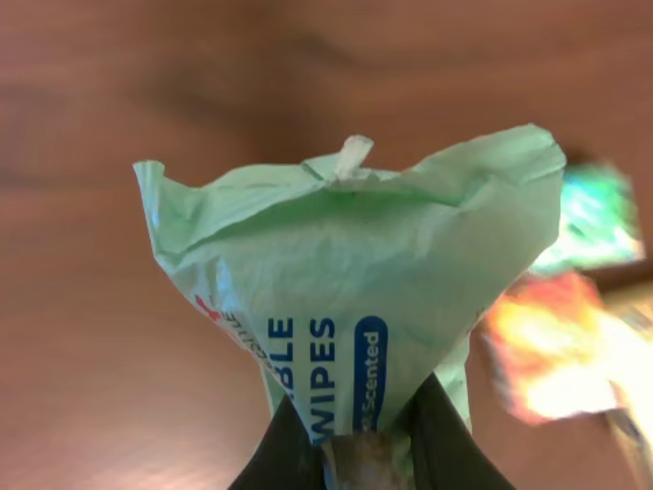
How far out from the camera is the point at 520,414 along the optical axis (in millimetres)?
237

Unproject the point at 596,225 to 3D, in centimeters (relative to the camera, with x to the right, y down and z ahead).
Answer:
(15.4, -1.1, 24.2)

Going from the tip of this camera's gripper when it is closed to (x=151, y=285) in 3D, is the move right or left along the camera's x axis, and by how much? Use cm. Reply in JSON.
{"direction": "left", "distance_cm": 9.1}

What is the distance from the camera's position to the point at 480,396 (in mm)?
256

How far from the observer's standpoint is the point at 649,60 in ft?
0.937

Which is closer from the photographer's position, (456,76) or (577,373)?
(577,373)

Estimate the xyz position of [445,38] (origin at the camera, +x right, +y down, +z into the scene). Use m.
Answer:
(0.071, -0.122, 0.256)

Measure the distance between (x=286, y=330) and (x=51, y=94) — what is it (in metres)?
0.210

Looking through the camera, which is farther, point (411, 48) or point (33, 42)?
point (411, 48)

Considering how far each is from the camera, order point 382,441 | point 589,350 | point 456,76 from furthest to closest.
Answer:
1. point 456,76
2. point 589,350
3. point 382,441

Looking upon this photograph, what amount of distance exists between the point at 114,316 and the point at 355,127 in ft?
0.517

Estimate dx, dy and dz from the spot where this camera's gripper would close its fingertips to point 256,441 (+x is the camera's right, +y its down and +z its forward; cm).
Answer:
(-4.1, 6.8, 13.7)

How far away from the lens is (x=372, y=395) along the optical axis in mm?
69

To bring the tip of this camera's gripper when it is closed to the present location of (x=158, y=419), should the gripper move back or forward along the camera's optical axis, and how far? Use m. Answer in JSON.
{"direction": "forward", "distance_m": 0.128}

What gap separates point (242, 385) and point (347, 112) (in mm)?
157

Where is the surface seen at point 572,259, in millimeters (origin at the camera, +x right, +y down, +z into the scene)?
(137, 8, 239)

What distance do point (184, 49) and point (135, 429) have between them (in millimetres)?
191

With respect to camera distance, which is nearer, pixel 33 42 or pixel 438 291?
pixel 438 291

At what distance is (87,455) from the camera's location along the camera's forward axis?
0.710 feet

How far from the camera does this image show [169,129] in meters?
0.226

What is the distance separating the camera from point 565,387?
0.233 m

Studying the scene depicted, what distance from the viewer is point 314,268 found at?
72mm

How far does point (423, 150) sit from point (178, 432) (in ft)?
0.653

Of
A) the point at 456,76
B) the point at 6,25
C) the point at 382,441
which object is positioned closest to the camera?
the point at 382,441

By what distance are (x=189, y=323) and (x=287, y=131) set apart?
4.40 inches

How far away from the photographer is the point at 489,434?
256 millimetres

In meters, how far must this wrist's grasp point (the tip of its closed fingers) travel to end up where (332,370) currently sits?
0.031
